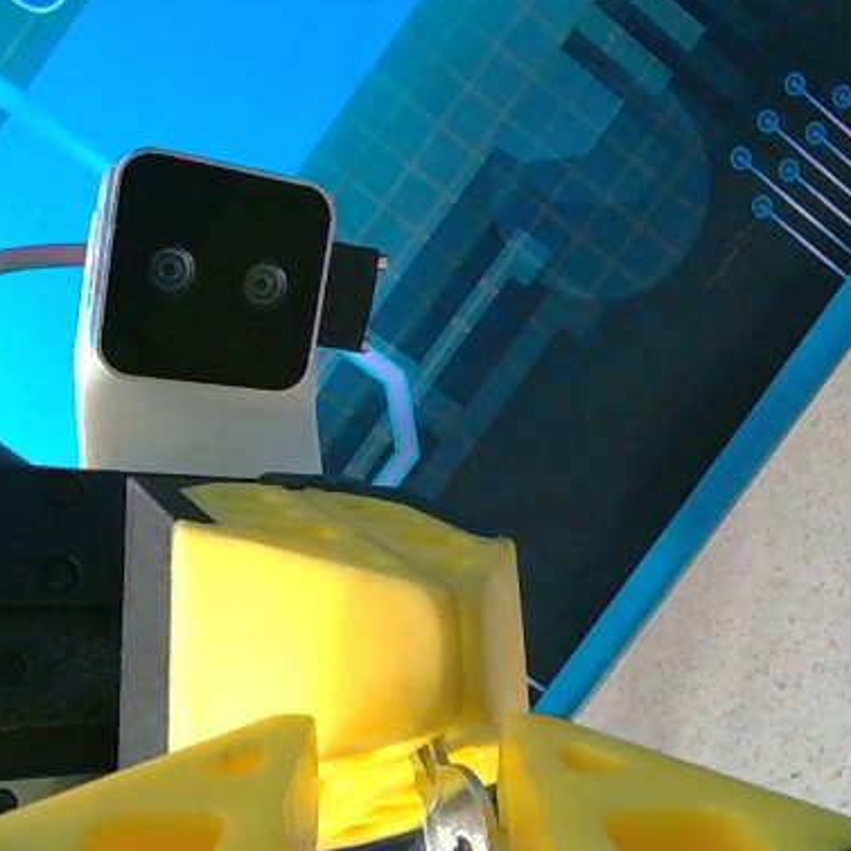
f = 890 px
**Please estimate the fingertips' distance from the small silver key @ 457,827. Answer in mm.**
about 10 mm

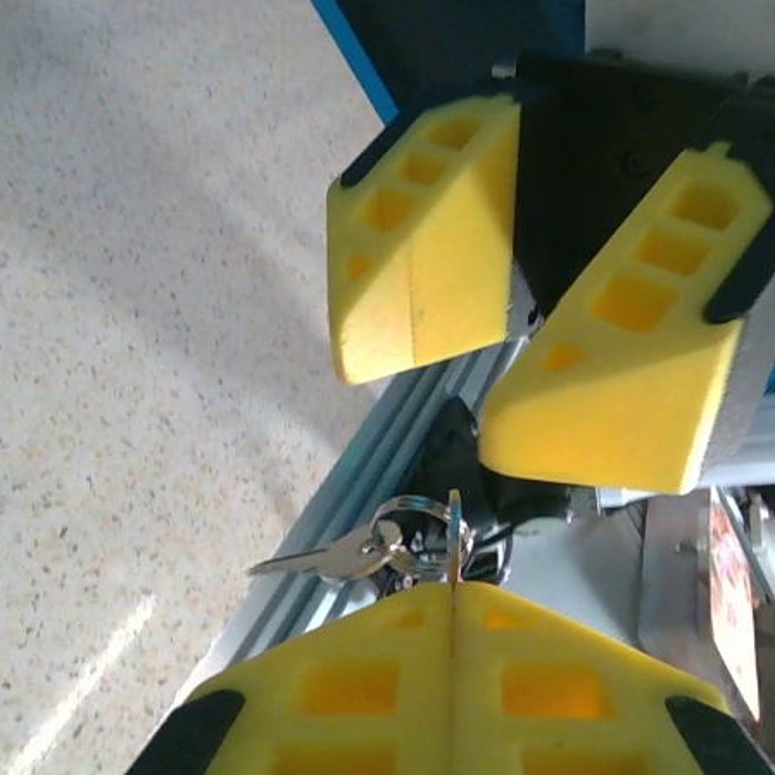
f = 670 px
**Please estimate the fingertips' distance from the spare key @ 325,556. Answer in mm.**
about 349 mm

